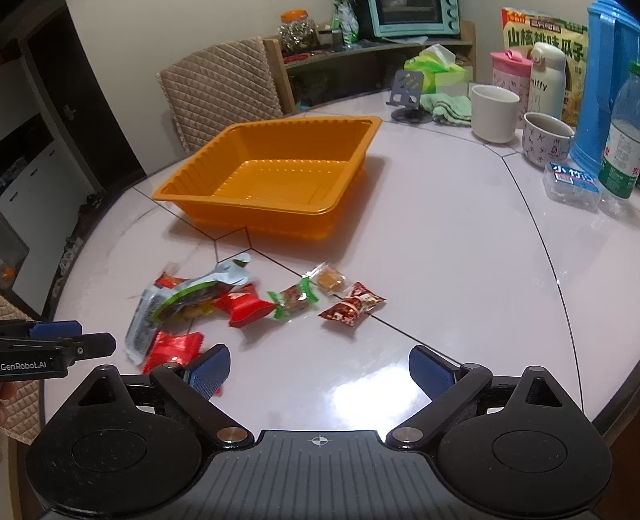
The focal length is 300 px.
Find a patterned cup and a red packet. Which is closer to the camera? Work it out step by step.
Patterned cup: pixel (547, 138), depth ≈ 29.6 cm
Red packet: pixel (243, 306), depth ≈ 25.4 cm
Compare the depths: 25.4 < 29.6
Closer: red packet
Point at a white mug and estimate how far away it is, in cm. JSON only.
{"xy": [494, 105], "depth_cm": 34.4}
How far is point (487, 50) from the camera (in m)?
0.87
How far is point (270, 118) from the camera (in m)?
1.09
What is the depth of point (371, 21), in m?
0.86
